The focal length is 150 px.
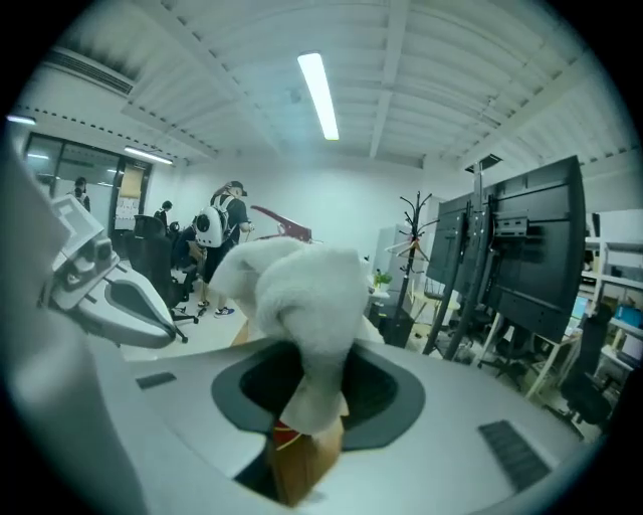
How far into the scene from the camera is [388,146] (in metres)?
2.143

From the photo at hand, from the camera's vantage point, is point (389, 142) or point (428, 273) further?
point (389, 142)

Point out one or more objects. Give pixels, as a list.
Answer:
- cloth (300, 293)

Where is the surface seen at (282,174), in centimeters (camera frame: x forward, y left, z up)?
(262.7, 70.5, 153.2)

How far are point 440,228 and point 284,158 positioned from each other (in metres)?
2.825

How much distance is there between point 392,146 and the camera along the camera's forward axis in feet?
6.921

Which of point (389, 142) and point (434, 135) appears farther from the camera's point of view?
point (389, 142)

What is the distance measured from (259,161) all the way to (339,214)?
1.994 meters

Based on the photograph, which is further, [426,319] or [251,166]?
[251,166]

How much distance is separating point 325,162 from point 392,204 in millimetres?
1408

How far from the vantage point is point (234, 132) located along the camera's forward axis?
214.5cm

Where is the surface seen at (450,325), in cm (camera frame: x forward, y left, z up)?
(218.5, -247.5, -133.0)

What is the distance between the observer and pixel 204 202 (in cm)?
293.5

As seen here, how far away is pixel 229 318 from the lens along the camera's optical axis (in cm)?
173.7

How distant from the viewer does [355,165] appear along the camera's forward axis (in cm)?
240.8

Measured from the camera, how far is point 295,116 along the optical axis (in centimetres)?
178.5

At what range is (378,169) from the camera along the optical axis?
2.343 metres

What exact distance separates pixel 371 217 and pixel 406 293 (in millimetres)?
1310
